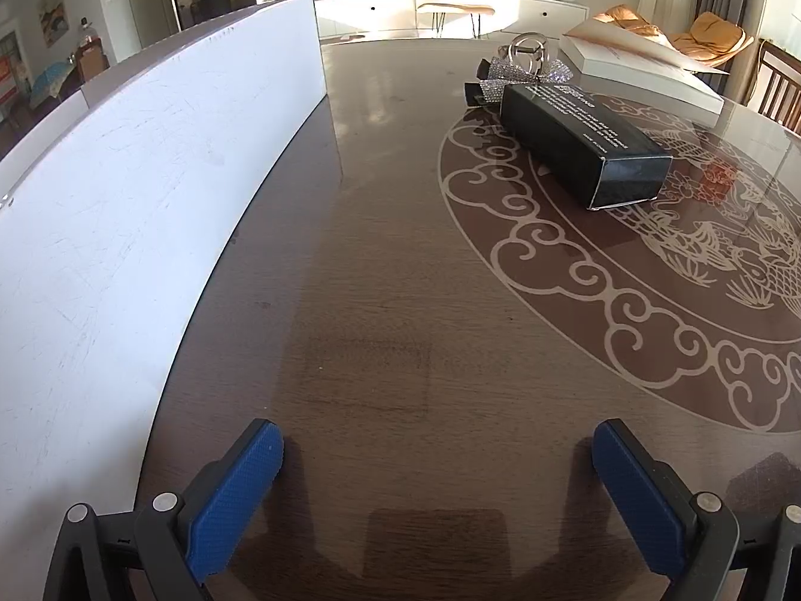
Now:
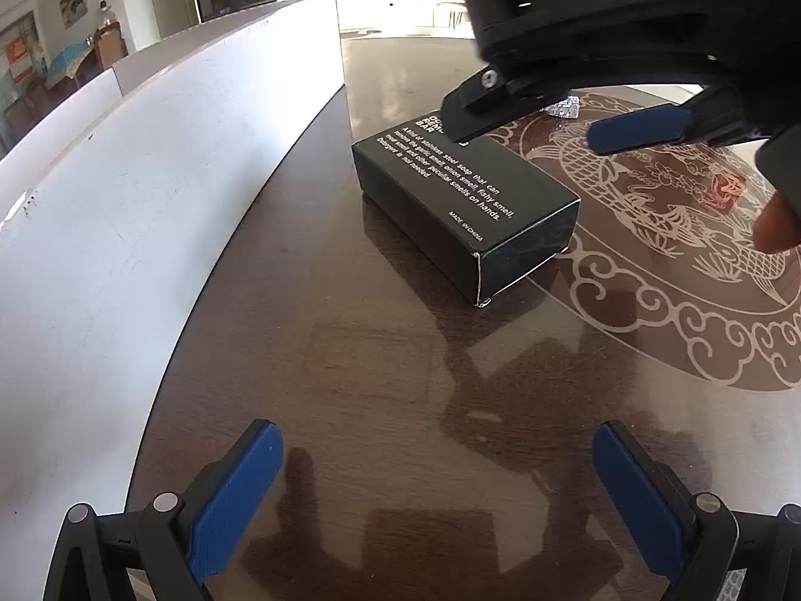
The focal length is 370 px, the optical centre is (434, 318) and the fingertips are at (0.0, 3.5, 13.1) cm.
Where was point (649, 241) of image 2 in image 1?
[681, 269]
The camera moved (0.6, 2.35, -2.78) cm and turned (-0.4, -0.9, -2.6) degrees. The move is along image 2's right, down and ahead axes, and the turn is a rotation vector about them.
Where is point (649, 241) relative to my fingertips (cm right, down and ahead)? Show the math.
Match in image 1: (681, 269)
Lens distortion: too large to triangulate
Estimated depth ≈ 18.2 cm
Right of the camera ≈ 12.3 cm
Down from the camera ≈ -4.4 cm
From the fingertips = (right, down, depth) - fingertips = (12.3, -4.4, 18.2) - (0.0, 3.5, 13.1) = (12.3, -7.9, 5.1) cm
Would closing now pinch that exact spot? no
